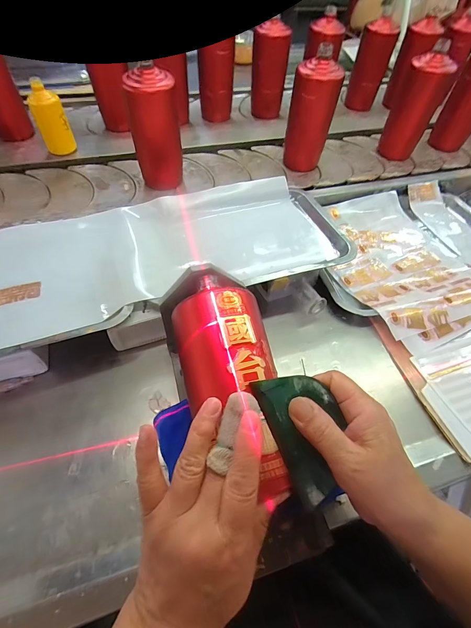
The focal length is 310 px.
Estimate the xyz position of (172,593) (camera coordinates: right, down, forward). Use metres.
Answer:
(-0.038, 0.169, 0.185)

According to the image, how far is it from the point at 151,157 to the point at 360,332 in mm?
455

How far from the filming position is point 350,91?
0.800m

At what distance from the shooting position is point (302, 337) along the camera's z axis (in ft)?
1.389

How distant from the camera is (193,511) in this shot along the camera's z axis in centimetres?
19.3

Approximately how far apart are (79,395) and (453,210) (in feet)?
2.304

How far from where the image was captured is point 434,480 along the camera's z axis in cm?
31.1

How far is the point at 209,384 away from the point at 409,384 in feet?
0.872

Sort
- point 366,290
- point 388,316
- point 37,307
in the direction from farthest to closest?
point 366,290, point 388,316, point 37,307

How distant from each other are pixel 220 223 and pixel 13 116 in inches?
21.13

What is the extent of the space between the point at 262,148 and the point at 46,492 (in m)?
0.711

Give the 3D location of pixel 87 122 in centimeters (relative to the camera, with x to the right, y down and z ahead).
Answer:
(-35.1, -45.4, 72.6)

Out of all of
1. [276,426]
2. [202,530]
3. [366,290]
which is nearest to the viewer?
[202,530]

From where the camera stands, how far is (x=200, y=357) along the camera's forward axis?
0.264m

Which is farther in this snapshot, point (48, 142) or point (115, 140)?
point (115, 140)

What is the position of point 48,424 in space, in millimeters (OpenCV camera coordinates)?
(-207, 122, 339)

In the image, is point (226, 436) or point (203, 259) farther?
point (203, 259)

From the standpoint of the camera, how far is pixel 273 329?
428 mm

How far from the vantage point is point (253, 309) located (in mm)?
286

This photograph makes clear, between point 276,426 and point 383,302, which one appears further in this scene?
point 383,302

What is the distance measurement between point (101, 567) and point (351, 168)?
0.741 meters

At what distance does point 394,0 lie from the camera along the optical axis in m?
1.167

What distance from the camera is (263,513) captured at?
0.702 feet
